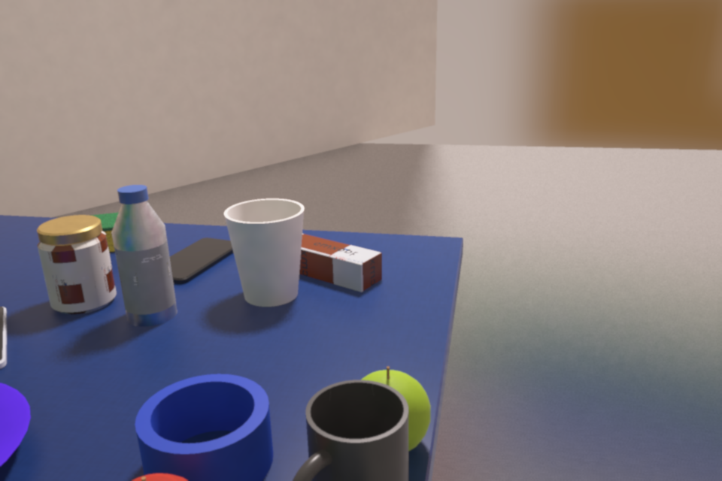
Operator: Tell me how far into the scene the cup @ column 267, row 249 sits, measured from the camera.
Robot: 69.4 cm
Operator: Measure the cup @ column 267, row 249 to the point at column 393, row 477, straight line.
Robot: 35.3 cm
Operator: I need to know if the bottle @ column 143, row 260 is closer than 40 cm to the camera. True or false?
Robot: false
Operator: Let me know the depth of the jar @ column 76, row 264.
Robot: 69.7 cm
